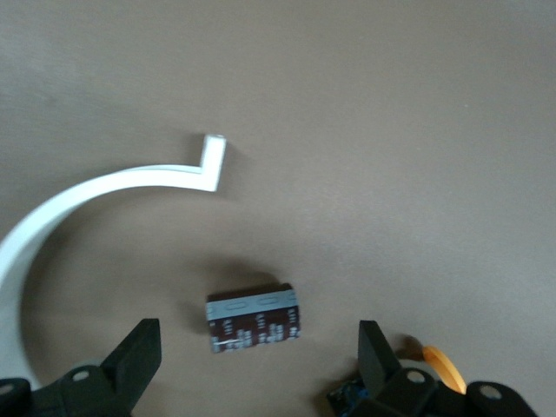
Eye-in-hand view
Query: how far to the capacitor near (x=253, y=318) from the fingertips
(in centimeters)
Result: 1.1
